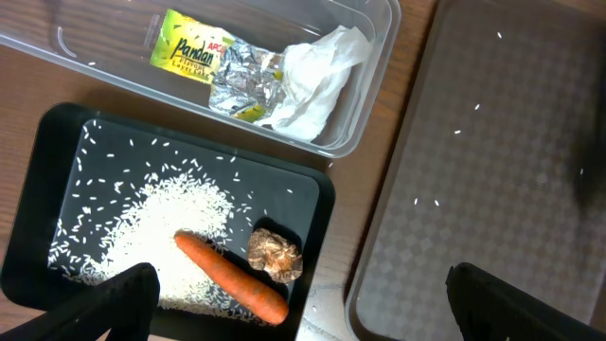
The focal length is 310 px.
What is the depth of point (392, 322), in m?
0.336
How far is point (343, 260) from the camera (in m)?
0.332
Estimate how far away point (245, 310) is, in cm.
32.2
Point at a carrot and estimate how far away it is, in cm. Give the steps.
Pixel: (249, 292)
Opposite edges: (174, 237), (285, 317)
Apparent span = √((285 - 174)² + (317 - 237)²) = 137 px
Actual span ≈ 13.6 cm
Distance from the camera = focal length · actual span / apparent span = 310 · 13.6 / 137 = 30.8 cm
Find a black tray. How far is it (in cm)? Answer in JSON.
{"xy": [36, 288], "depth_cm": 29.2}
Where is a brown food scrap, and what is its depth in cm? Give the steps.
Pixel: (275, 256)
Opposite edges: (249, 241), (301, 273)
Apparent span = √((301 - 249)² + (273 - 241)²) = 61 px
Actual span ≈ 6.2 cm
Distance from the camera = focal length · actual span / apparent span = 310 · 6.2 / 61 = 31.5 cm
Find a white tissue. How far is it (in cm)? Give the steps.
Pixel: (318, 62)
Opposite edges: (277, 131), (343, 26)
Apparent span = √((343 - 277)² + (131 - 26)²) = 124 px
Actual span ≈ 11.4 cm
Distance from the camera = focal length · actual span / apparent span = 310 · 11.4 / 124 = 28.5 cm
